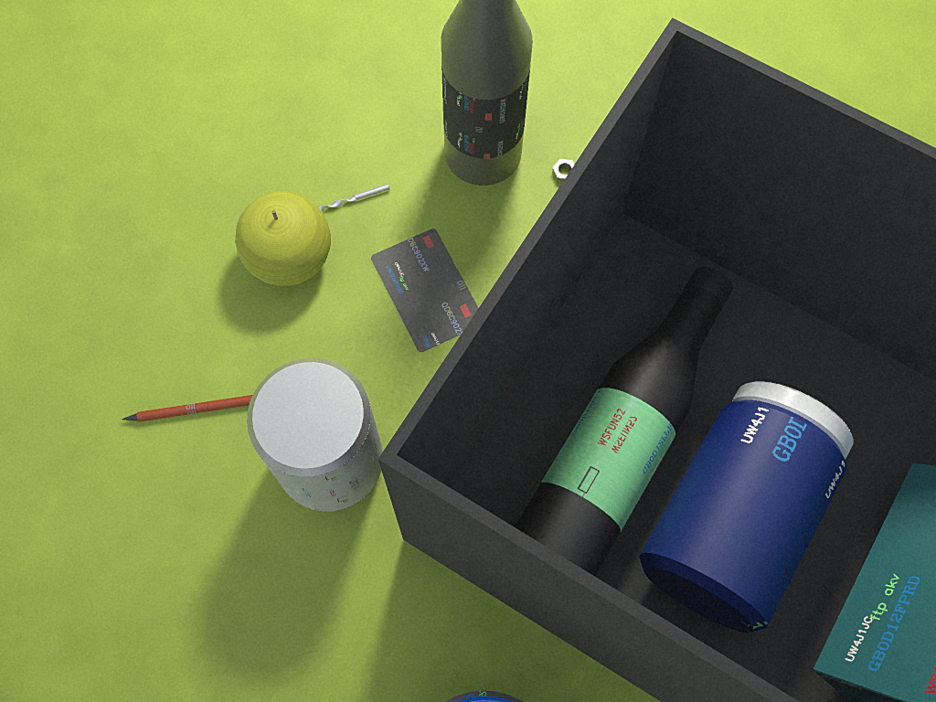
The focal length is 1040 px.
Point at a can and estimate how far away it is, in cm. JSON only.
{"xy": [316, 433], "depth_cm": 61.4}
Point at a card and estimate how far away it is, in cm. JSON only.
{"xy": [426, 289], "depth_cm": 76.6}
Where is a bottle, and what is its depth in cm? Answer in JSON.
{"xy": [624, 431], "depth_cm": 66.4}
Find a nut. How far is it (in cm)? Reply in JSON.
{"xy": [561, 165], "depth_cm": 79.8}
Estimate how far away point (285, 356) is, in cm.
74.8
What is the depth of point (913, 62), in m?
0.837
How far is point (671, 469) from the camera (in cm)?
71.7
